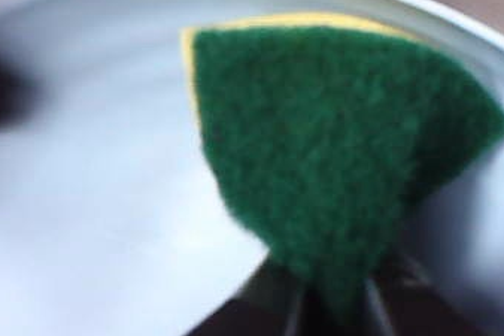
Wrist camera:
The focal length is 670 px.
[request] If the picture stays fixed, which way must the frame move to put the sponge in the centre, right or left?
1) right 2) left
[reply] 1)
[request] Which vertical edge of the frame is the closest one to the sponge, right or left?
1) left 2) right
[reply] 2)
